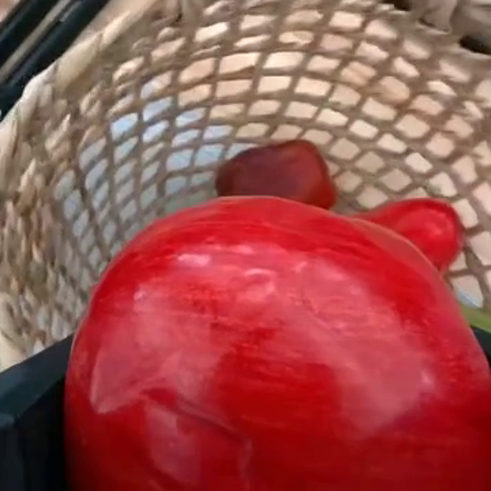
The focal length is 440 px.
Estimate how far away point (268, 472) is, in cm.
6.1
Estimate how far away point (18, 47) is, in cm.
47.2
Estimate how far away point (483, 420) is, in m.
0.068
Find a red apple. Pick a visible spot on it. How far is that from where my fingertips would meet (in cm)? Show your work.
Where the fingertips would meet: at (281, 324), depth ≈ 10.9 cm
Red apple: at (283, 343), depth ≈ 6.3 cm
Ahead = object depth - fingertip depth = 6.3 - 10.9 = -4.6 cm
Right of the fingertips ≈ -0.4 cm
Down from the fingertips ≈ -0.5 cm
Straight-line distance = √(ahead² + right² + down²) = √((-4.6)² + (-0.4)² + (-0.5)²) = 4.6 cm
